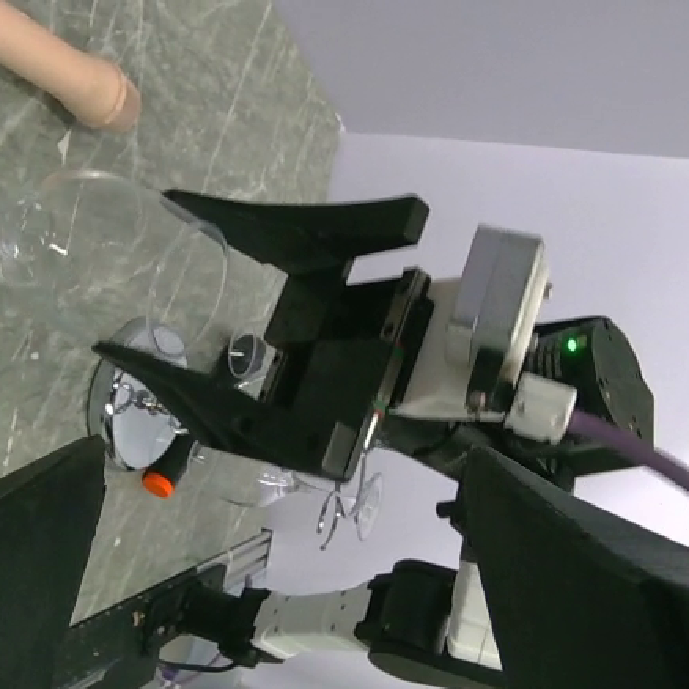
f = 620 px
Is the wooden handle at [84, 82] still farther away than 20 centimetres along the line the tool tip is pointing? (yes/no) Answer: yes
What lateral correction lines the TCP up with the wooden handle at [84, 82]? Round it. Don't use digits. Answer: left by fifteen centimetres
